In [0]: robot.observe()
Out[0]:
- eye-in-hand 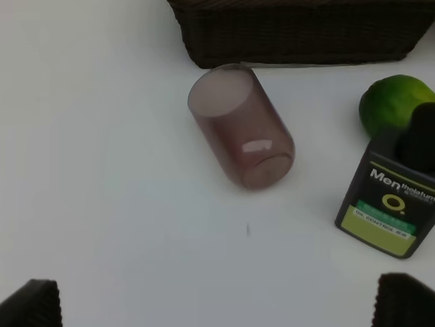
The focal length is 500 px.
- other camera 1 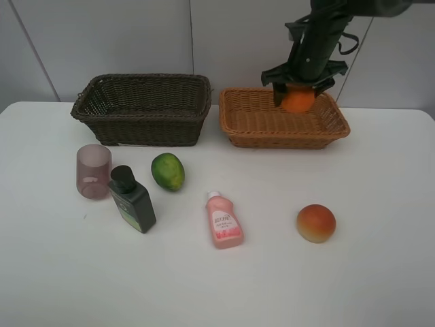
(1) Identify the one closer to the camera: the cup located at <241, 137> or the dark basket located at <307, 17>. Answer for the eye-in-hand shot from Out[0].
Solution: The cup
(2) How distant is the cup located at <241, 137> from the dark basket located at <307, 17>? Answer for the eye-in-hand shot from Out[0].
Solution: 14.9 centimeters
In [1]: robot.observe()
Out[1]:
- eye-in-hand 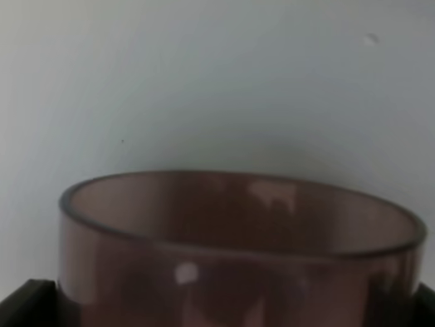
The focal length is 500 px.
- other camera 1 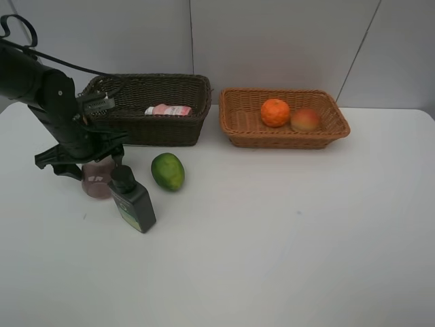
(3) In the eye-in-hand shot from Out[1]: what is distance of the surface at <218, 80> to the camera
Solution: 14.2 centimeters
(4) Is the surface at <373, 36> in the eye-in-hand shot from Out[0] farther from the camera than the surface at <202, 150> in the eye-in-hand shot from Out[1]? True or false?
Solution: True
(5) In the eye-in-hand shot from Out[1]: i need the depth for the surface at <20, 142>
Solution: 13.9 centimeters
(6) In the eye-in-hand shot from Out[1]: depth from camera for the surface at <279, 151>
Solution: 14.6 centimeters
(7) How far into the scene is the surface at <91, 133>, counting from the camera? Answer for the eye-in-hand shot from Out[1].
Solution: 14.0 centimeters
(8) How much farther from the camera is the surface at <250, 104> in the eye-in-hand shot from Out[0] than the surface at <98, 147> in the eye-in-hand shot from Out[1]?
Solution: 27.7 centimeters
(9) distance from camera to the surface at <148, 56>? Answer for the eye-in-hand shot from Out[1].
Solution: 14.0 centimeters
